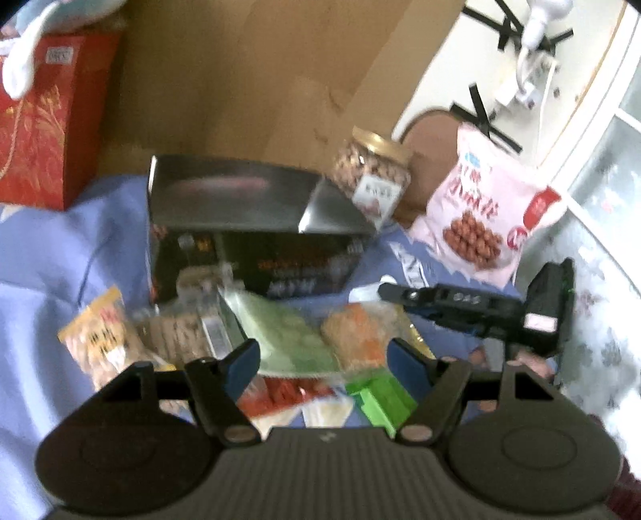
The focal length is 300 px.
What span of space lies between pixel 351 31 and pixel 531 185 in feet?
1.178

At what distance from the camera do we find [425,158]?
446mm

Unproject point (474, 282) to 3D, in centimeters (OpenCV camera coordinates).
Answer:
(25.4, 1.2, 47.3)

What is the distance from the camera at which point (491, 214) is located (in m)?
0.422

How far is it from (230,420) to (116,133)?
1.328ft

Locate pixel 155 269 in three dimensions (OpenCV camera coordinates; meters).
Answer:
(-0.118, -0.004, 0.181)

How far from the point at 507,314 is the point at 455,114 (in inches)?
14.28

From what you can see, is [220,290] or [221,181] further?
[221,181]

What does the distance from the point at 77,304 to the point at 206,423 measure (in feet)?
0.643

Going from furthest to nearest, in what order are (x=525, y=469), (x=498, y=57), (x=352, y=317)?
(x=498, y=57), (x=352, y=317), (x=525, y=469)

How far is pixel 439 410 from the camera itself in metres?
0.067

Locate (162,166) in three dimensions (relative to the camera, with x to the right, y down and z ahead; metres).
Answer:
(-0.153, -0.102, 0.235)

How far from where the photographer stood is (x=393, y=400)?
221 millimetres

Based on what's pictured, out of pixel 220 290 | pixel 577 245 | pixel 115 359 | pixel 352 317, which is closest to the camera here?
pixel 115 359

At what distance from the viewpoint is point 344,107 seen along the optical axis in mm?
370

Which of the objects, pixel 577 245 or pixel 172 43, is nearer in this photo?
pixel 172 43

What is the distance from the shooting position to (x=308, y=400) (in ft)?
0.676

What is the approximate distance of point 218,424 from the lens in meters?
0.062

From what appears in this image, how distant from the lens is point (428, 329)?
1.091ft

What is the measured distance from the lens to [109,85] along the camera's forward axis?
0.239 metres

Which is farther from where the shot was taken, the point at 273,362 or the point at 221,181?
the point at 221,181

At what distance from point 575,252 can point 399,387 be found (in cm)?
55.9

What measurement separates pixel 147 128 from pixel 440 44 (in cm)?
42.6
